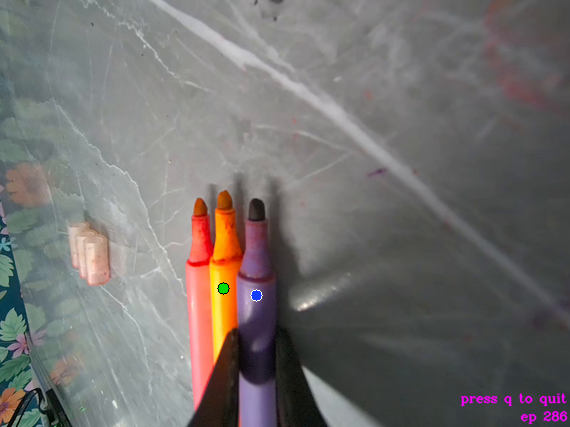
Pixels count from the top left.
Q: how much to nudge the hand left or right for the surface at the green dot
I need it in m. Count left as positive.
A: 0.011
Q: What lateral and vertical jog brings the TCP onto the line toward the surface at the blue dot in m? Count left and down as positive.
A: (-0.001, -0.024)
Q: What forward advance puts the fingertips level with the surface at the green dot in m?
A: 0.009
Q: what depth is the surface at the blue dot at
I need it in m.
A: 0.083
